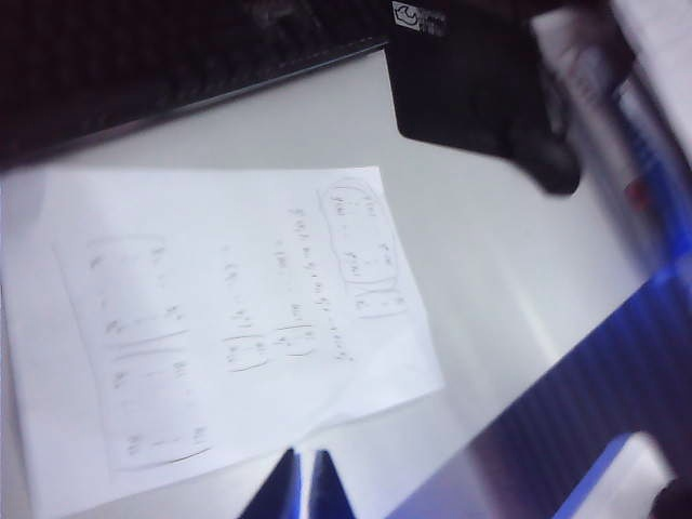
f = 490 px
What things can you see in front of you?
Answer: I can see a white sheet with handwriting, a dark object along the top edge, a black item with a small white label, and some blurry blue and white shapes on the right.
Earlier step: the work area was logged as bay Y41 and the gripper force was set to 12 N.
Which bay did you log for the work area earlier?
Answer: The work area was logged as bay Y41.
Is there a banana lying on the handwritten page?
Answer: No, there is no banana on the page.
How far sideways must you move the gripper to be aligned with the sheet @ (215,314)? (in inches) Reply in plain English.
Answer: Maybe 3.6 inches to the left.
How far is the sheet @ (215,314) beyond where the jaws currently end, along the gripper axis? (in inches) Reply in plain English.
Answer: 8.5 inches along the approach axis.
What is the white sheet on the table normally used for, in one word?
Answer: Writing
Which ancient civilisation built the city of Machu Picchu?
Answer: The Inca
